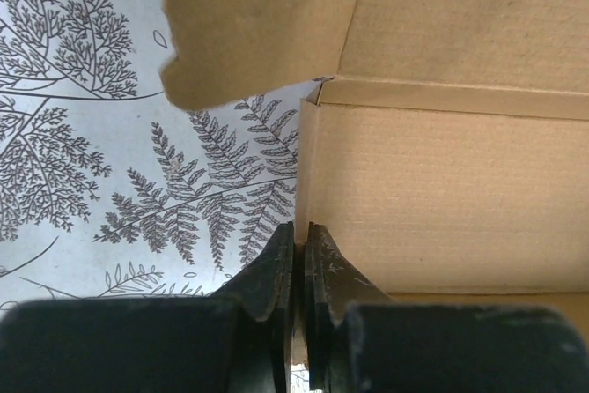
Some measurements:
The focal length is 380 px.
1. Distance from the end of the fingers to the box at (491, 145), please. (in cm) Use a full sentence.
The distance from the fingertips to the box is 9.4 cm.
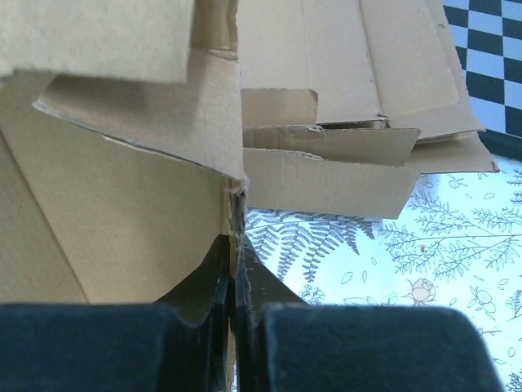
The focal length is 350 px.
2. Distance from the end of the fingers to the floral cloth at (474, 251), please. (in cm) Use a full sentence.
The distance from the fingertips to the floral cloth is 22.7 cm.
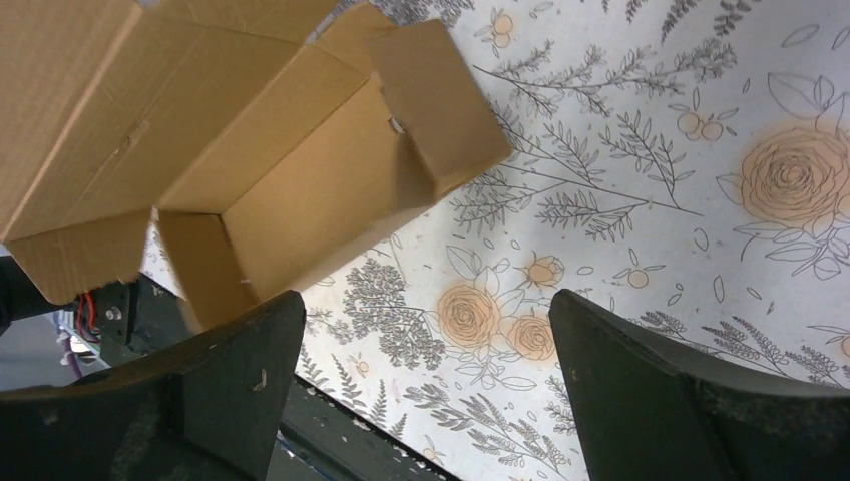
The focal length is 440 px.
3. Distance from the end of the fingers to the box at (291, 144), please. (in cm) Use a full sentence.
The distance from the fingertips to the box is 18.7 cm.
